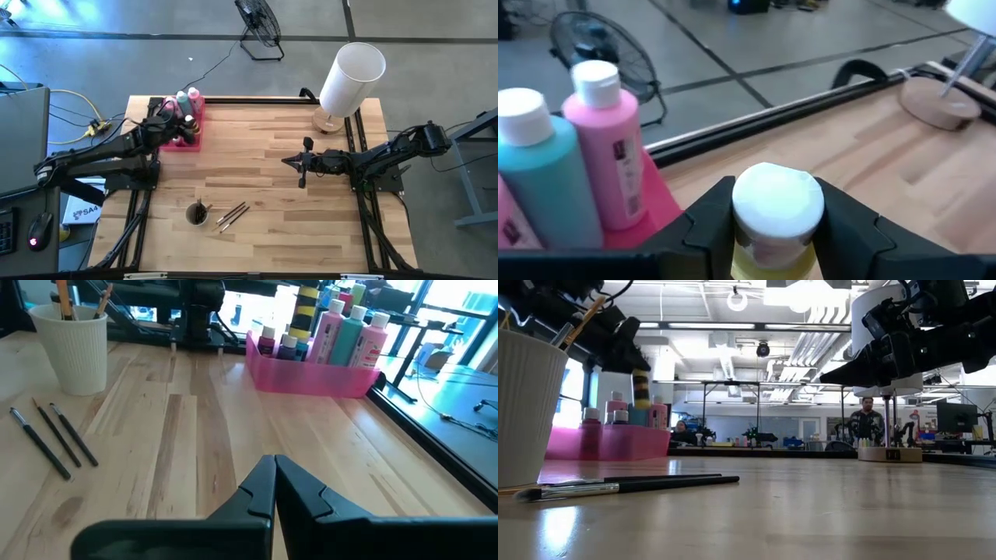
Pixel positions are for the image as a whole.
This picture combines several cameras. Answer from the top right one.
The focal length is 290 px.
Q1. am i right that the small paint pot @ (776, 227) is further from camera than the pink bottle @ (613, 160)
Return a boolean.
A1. false

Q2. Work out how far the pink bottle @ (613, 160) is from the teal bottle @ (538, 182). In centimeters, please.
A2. 5

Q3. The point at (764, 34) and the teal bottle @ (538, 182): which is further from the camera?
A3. point at (764, 34)

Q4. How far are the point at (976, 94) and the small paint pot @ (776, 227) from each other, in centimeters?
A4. 76

